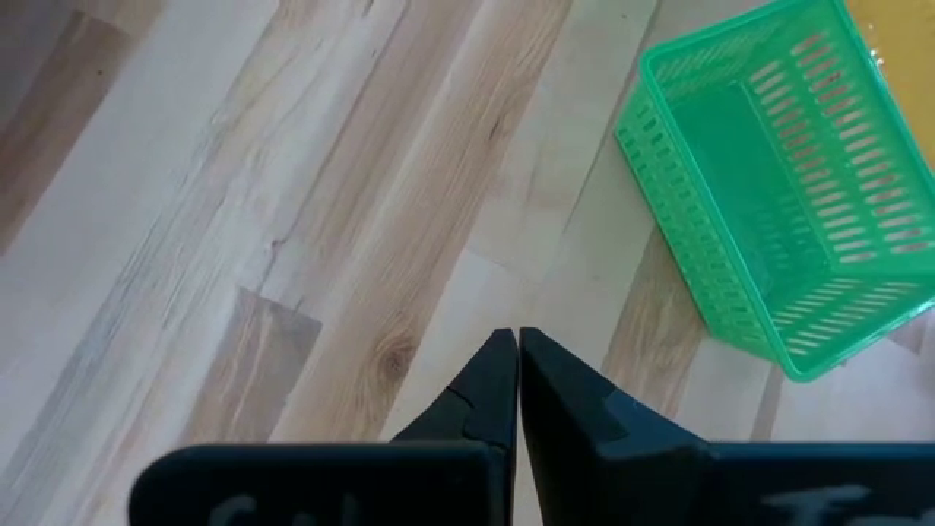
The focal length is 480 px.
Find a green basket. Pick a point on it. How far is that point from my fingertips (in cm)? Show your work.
Where the fingertips would meet: at (515, 350), depth ≈ 11.0 cm
Green basket: at (767, 143), depth ≈ 26.7 cm
Forward = object depth - fingertip depth = 26.7 - 11.0 = 15.7 cm
Right of the fingertips ≈ 15.8 cm
Down from the fingertips ≈ -9.0 cm
Total distance = sqrt(forward^2 + right^2 + down^2) = sqrt(15.7^2 + 15.8^2 + (-9.0)^2) = 24.0 cm
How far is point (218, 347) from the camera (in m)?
0.206
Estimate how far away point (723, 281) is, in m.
0.210
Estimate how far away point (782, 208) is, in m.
0.264
